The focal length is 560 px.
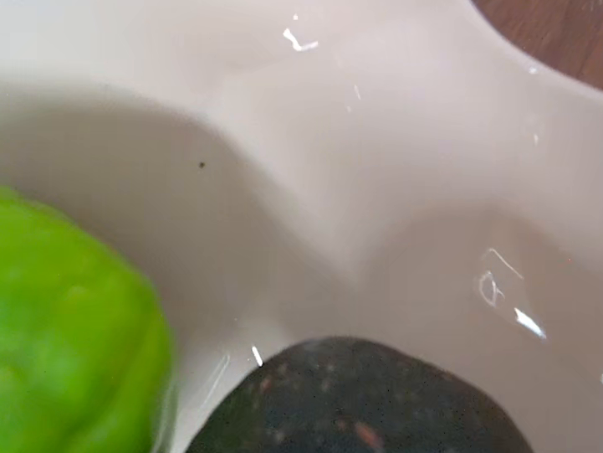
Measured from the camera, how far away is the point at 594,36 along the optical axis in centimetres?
14.3

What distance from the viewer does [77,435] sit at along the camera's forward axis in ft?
0.29

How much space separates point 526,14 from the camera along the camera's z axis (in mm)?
142

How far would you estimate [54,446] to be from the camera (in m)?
0.09

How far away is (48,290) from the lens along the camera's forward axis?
9.6 centimetres

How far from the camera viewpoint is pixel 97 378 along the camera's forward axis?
9.4cm
